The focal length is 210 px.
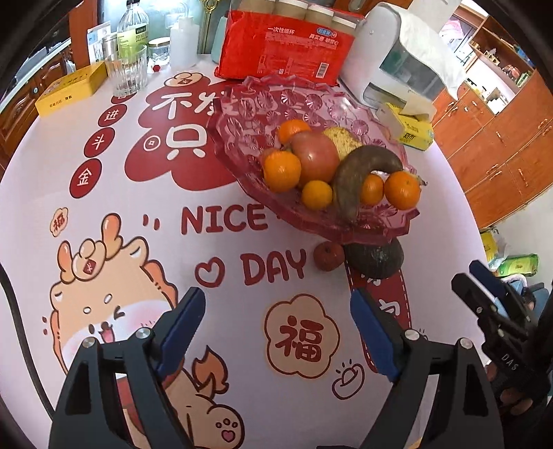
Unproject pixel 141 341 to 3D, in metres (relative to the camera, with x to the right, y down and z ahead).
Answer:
(-0.053, 0.043, 0.064)

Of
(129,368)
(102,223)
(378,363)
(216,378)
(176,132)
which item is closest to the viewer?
(129,368)

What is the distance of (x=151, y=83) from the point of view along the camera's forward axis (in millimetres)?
284

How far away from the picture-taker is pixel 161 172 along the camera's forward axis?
22.2 centimetres

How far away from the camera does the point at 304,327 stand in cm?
19.9

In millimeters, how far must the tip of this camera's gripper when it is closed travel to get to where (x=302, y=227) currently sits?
53

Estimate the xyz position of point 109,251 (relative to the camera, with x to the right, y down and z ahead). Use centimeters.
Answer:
(-17.3, 1.8, 17.2)

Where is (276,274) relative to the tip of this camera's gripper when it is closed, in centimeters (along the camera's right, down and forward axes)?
(0.1, 0.6, 8.3)

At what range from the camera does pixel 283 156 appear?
192mm

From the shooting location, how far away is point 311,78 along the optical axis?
1.227 feet

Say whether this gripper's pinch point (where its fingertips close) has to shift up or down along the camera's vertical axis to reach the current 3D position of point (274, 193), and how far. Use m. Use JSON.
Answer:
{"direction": "up", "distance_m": 0.075}

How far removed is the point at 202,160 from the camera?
24.2cm

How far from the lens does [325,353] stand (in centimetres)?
19.2

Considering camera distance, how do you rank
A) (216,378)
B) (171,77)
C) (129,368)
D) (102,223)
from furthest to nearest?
1. (171,77)
2. (102,223)
3. (216,378)
4. (129,368)

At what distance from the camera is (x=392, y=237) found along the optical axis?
0.18 m

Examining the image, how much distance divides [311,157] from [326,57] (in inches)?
12.85

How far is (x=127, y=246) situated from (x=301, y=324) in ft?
0.65

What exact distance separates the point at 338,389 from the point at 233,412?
113 mm

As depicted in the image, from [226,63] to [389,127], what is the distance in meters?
0.38

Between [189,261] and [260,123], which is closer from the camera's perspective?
[189,261]

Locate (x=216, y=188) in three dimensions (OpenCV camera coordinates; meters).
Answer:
(-0.067, -0.053, 0.233)

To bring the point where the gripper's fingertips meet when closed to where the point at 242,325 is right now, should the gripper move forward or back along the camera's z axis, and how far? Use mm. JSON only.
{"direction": "forward", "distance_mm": 55}

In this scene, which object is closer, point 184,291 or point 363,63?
point 184,291

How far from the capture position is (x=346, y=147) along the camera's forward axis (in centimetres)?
23.5

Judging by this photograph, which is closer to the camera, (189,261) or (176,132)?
(189,261)

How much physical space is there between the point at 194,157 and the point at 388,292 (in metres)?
0.30

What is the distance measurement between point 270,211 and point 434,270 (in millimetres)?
292
